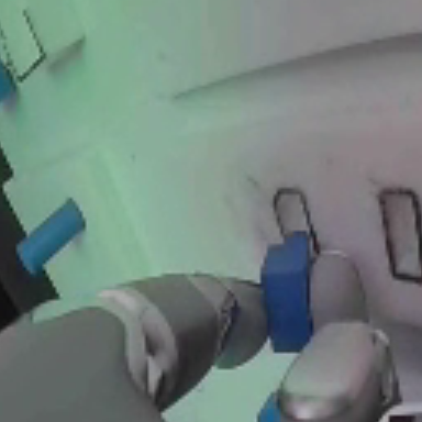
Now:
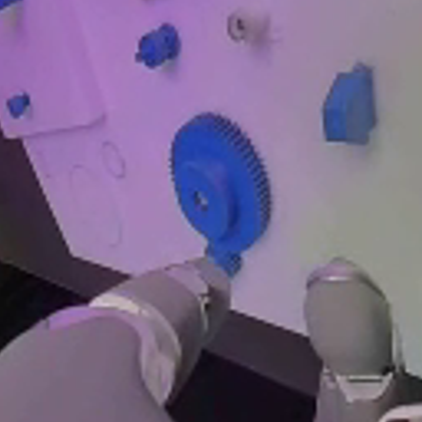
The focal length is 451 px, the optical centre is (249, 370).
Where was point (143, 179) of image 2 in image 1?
[223, 406]
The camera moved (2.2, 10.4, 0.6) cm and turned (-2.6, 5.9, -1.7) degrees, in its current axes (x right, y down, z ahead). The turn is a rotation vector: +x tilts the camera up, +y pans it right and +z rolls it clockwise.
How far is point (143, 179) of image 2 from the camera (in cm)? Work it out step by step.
In image 1: (223, 406)
Lens distortion: too large to triangulate
Depth ≈ 28.0 cm
